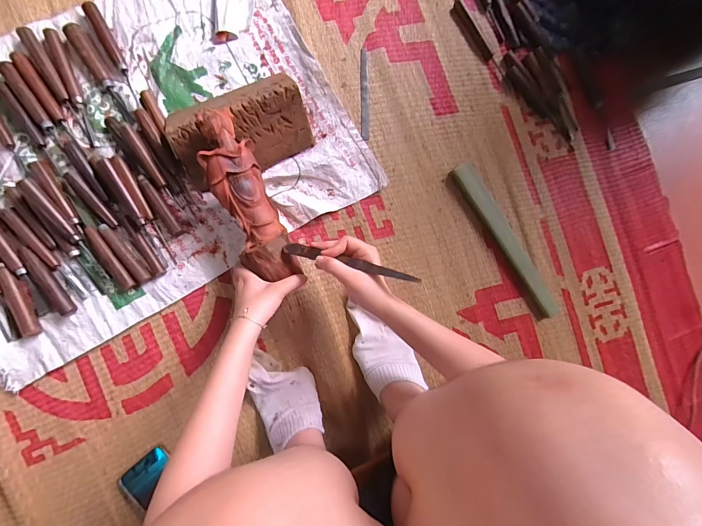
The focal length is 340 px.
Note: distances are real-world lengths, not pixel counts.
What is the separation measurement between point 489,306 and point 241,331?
0.445m

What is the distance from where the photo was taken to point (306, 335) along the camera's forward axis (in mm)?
566

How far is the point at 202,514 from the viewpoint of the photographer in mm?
139

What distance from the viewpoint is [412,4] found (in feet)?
2.008

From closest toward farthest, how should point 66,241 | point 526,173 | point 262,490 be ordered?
point 262,490, point 66,241, point 526,173

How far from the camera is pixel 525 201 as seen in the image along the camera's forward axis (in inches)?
24.86

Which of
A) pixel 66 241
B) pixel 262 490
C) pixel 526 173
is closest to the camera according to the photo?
pixel 262 490

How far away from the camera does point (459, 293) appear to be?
2.015 ft

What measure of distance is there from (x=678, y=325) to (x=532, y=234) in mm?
389

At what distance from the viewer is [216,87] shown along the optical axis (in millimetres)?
559

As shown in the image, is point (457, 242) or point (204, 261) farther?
point (457, 242)

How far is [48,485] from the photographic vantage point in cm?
51.3

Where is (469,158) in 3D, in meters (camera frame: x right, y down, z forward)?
(0.219, -0.192, 0.619)

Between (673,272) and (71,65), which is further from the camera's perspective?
(673,272)

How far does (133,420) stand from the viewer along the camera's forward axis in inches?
20.97

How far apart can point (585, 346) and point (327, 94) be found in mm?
674

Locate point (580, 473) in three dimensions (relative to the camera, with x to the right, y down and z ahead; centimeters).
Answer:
(7.8, 7.2, 11.5)

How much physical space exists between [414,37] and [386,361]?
582mm

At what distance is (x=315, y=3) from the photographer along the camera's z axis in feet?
1.924

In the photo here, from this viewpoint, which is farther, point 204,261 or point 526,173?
point 526,173

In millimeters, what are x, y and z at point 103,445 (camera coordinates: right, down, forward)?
(-386, 284, 524)

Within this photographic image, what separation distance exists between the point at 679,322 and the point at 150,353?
3.332 ft

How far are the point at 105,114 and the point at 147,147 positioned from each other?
0.090m
